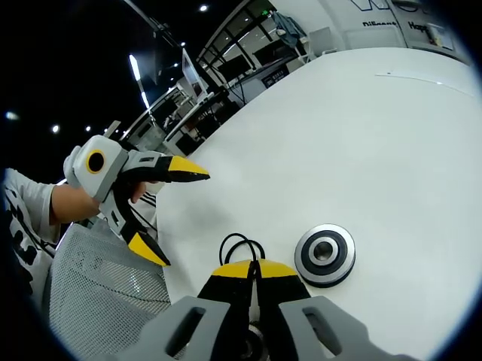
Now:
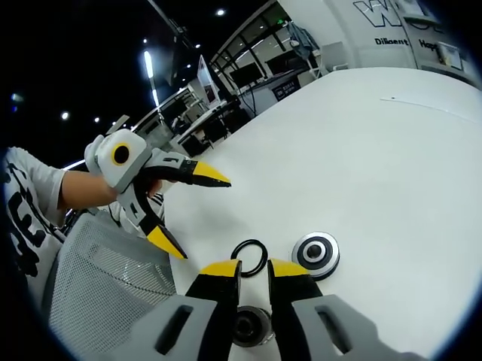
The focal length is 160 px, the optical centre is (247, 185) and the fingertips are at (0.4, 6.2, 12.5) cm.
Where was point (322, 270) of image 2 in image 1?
[334, 275]
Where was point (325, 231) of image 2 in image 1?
[335, 223]
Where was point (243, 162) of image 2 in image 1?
[232, 152]
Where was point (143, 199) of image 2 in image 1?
[123, 206]
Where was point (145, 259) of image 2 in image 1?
[139, 269]
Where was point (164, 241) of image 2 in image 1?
[144, 248]
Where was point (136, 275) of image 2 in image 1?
[132, 285]
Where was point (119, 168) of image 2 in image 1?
[96, 176]
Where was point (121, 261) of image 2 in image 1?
[115, 272]
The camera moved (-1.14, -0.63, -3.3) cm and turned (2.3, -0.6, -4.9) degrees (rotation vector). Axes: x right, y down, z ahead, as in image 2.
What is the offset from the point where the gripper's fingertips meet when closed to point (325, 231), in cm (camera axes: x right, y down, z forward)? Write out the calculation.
Same point in image 1: (335, 223)
Lens distortion: too large to triangulate
Estimated depth ≈ 14.4 cm
Right of the camera ≈ 7.8 cm
Down from the camera ≈ 4.6 cm
From the fingertips = (right, down, depth) - fingertips = (7.8, 4.6, 14.4) - (0.4, 6.2, 12.5) = (7.4, -1.6, 1.9) cm
Would the fingertips close on that exact spot? no
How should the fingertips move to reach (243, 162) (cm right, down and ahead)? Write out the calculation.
Same point in image 1: (232, 152)
Lens distortion: small
Without the rotation = (232, 152) rotated by (-2.3, 0.6, 4.9) degrees = (236, 158)
Disparity in x = 236 - 243 = -7 px, too small to triangulate
Estimated depth ≈ 35.8 cm
Right of the camera = (x - centre x) × depth / focal length = (243 - 247) × 35.8 / 160 = -0.9 cm
Down from the camera = (y - centre y) × depth / focal length = (162 - 185) × 35.8 / 160 = -5.1 cm
From the fingertips = (right, down, depth) - fingertips = (-0.9, -5.1, 35.8) - (0.4, 6.2, 12.5) = (-1.3, -11.3, 23.3) cm
Would the fingertips close on that exact spot? no
